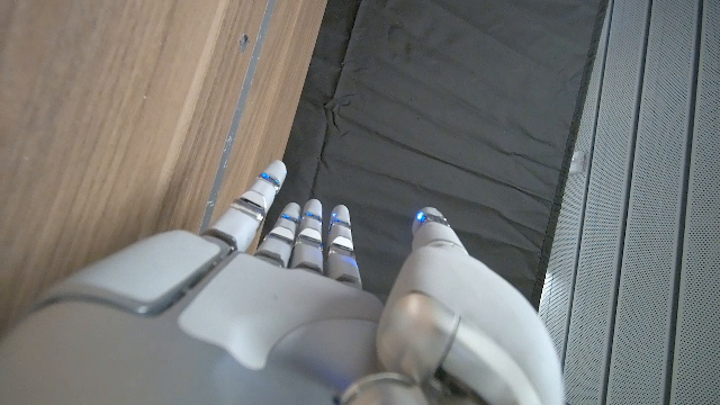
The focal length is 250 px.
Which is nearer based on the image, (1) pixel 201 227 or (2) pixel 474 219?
(1) pixel 201 227

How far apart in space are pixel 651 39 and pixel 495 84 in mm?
1375

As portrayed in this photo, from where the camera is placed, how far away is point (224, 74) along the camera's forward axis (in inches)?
8.61

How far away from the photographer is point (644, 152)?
123.4 cm

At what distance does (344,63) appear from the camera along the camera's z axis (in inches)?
26.10

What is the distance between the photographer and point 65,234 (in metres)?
0.12

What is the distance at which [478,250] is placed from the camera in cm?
75.5

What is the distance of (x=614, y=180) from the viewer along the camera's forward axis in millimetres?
1336

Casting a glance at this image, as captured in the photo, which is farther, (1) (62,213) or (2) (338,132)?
(2) (338,132)

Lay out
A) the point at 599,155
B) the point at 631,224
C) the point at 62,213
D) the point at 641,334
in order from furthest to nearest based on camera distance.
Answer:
the point at 599,155 > the point at 631,224 > the point at 641,334 > the point at 62,213

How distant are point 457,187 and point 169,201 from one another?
710mm

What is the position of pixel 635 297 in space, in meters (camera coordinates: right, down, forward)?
(1.269, 0.373, 1.130)

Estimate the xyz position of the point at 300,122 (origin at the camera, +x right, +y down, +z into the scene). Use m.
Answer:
(-0.135, -0.199, 0.619)

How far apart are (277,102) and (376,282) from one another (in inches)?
18.85

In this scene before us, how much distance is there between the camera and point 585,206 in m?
1.45

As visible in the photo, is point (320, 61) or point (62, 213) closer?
point (62, 213)

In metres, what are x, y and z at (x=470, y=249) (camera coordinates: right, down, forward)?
(0.348, 0.113, 0.749)

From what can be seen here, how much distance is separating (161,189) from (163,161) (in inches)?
0.76

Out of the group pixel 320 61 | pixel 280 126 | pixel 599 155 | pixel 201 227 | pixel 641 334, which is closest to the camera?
pixel 201 227

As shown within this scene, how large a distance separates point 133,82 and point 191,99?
0.05 meters

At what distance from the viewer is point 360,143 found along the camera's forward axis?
2.184ft

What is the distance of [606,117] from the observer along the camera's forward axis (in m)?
1.44

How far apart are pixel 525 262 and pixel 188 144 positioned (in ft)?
3.02
